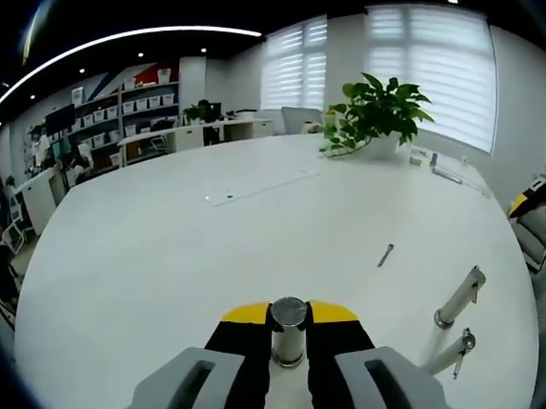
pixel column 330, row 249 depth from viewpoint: 9.5in
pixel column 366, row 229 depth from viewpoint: 11.0in
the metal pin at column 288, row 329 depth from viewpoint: 3.7in
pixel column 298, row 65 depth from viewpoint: 112.2in
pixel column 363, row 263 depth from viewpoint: 8.4in
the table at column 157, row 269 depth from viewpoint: 8.0in
